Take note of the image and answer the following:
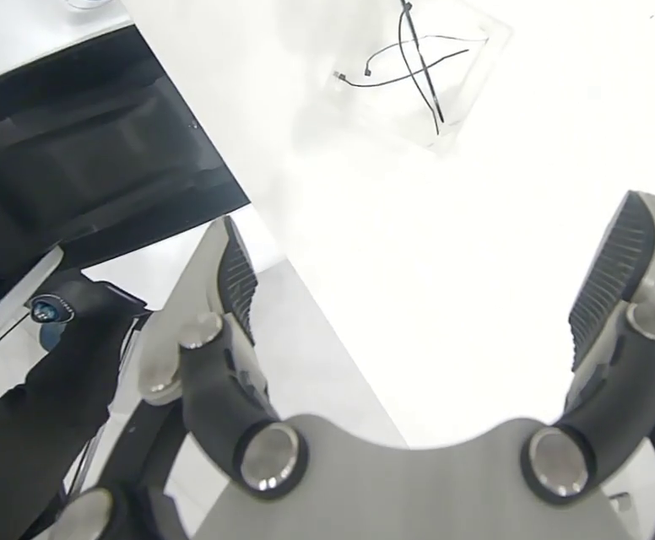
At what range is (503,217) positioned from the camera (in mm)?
294

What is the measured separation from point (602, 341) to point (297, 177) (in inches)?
10.31

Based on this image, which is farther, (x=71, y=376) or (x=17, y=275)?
(x=71, y=376)

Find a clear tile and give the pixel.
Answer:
(467,83)

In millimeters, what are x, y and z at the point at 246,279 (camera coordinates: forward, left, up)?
(120, 22, -1)

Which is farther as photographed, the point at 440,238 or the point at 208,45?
the point at 440,238

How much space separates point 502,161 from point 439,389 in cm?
25.0

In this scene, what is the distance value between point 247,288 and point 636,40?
303 millimetres

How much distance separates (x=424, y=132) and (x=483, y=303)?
0.17 meters

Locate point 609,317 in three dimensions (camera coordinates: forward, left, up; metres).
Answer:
(0.075, -0.062, -0.011)

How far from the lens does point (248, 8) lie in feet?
0.80

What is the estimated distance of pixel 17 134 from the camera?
2.068 feet

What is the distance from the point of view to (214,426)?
78 mm

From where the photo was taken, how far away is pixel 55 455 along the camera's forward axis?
2.703ft

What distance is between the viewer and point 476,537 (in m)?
0.06

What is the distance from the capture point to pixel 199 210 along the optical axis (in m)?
0.72

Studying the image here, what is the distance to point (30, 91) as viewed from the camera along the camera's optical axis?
0.64 metres

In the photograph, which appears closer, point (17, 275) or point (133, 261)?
point (17, 275)
